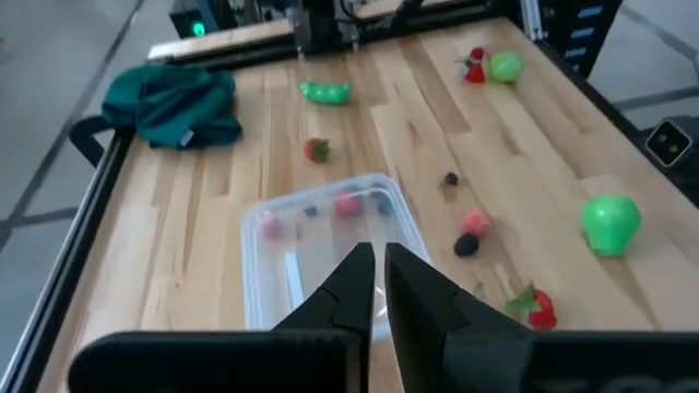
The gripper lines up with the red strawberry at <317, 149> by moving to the left.
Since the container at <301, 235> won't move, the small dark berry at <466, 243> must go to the left in the image to meet it.
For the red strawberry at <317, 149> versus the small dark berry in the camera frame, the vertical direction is up.
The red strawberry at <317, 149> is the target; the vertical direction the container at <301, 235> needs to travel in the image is up.
